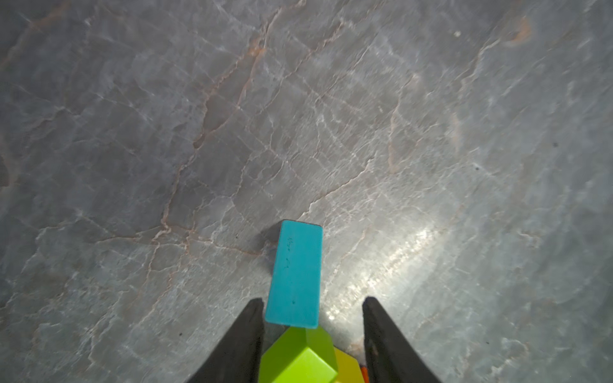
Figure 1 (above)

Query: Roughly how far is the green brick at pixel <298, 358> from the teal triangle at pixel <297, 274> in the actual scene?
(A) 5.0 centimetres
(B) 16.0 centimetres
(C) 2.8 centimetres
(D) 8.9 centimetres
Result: A
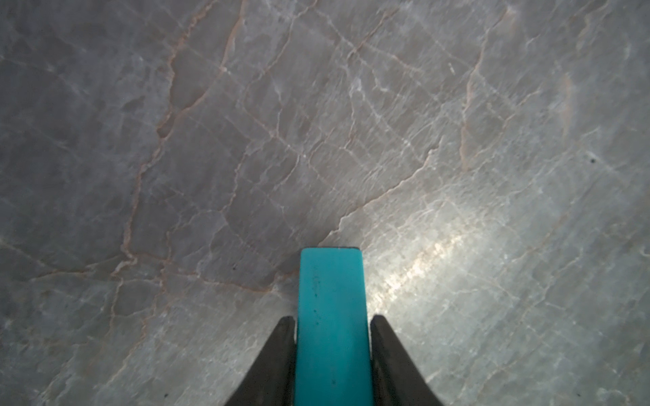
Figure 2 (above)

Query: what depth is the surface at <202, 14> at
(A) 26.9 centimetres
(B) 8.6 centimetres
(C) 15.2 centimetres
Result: B
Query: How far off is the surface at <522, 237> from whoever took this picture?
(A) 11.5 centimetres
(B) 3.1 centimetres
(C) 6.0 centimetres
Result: A
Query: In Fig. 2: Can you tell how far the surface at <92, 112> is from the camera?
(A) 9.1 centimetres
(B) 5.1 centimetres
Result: A
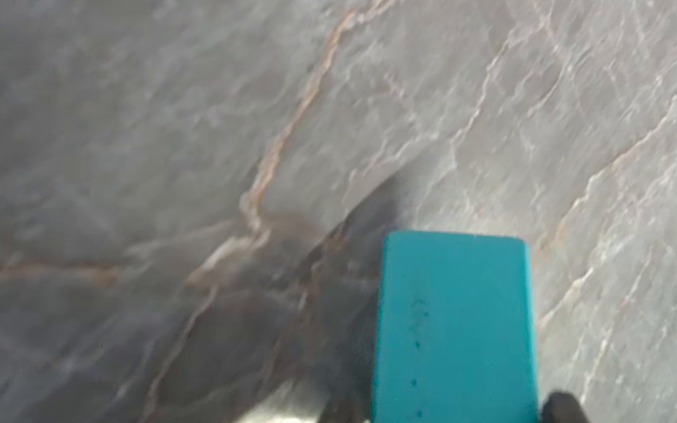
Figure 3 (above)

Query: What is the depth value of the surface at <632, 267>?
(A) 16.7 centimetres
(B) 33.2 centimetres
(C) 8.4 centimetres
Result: A
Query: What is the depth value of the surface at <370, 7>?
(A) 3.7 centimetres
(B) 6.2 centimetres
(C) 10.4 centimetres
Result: C
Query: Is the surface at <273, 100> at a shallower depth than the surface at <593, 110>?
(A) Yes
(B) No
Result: A
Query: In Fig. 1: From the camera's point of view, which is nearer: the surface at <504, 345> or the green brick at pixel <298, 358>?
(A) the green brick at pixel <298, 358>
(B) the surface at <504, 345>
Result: A
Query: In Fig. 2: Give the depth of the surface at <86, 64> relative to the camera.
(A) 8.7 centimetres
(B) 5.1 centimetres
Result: A
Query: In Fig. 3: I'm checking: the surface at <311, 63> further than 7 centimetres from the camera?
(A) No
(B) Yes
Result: B
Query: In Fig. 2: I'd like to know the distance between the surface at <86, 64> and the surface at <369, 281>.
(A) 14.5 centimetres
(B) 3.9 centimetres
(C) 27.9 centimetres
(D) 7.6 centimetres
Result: A
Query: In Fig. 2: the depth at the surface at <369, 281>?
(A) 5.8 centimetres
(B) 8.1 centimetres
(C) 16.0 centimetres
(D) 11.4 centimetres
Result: D
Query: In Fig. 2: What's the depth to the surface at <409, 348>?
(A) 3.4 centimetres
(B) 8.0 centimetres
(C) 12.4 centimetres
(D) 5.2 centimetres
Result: C
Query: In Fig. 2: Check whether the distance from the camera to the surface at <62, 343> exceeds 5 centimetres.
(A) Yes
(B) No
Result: A
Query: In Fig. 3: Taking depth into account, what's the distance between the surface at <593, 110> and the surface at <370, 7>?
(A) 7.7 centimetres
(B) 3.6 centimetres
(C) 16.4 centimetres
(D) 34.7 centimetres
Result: A
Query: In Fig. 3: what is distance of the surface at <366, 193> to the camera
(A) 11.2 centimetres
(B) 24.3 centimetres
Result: A
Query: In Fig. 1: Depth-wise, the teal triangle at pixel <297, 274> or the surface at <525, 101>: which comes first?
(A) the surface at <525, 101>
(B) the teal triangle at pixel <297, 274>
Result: B
